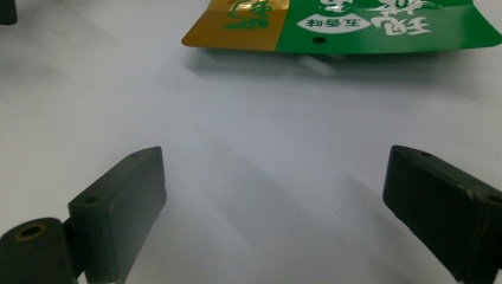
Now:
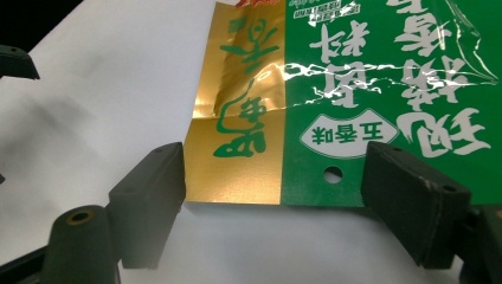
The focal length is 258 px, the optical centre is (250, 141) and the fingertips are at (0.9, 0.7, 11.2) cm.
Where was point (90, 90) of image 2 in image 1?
out of view
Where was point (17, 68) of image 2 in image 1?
out of view
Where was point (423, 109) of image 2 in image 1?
[390, 16]
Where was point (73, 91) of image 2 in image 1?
out of view
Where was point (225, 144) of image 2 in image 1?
[234, 23]
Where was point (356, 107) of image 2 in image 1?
[342, 12]
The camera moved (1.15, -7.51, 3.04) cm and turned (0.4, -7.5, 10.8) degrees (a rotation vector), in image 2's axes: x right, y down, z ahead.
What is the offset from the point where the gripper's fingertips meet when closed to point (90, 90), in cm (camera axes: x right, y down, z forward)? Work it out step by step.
In image 1: out of view, so can't triangulate
Depth ≈ 22.7 cm
Right of the camera = (x - centre x) × depth / focal length = (90 - 250) × 22.7 / 258 = -14.1 cm
Down from the camera = (y - centre y) × depth / focal length = (90 - 141) × 22.7 / 258 = -4.5 cm
Offset = (right, down, depth) - fingertips = (-14.1, -4.5, 22.7) - (0.9, 0.7, 11.2) = (-15.0, -5.2, 11.5) cm
If I closed now, would that point be between the fingertips? no
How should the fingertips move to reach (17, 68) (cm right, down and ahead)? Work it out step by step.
In image 1: out of view, so can't triangulate
Depth ≈ 18.7 cm
Right of the camera ≈ -17.1 cm
Down from the camera ≈ -5.4 cm
Offset = (right, down, depth) - fingertips = (-17.1, -5.4, 18.7) - (0.9, 0.7, 11.2) = (-18.0, -6.1, 7.5) cm
If I closed now, would that point be between the fingertips? no
